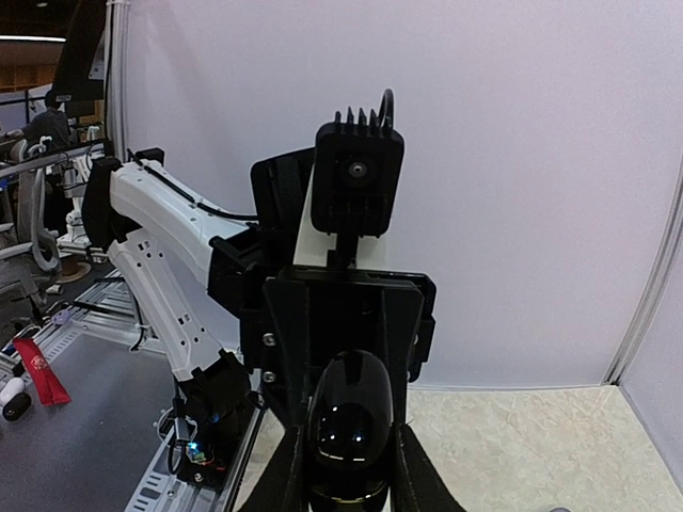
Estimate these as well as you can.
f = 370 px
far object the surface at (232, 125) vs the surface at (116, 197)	The surface at (232, 125).
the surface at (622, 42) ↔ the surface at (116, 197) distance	747 mm.
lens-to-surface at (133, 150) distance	543 mm.
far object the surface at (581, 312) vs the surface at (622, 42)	The surface at (581, 312).
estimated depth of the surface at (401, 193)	530 mm.
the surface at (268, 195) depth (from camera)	259 mm.
